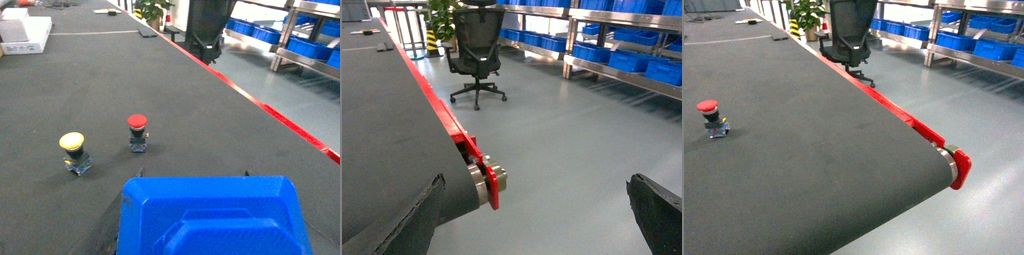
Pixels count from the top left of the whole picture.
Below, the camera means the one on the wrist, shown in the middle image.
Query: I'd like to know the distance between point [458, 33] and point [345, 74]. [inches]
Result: 51.8 inches
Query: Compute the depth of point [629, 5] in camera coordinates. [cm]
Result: 222.8 centimeters
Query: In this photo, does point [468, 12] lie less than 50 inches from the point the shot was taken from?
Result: No
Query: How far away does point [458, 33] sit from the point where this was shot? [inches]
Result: 81.8 inches
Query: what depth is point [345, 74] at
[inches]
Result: 37.1 inches
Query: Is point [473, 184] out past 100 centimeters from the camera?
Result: No
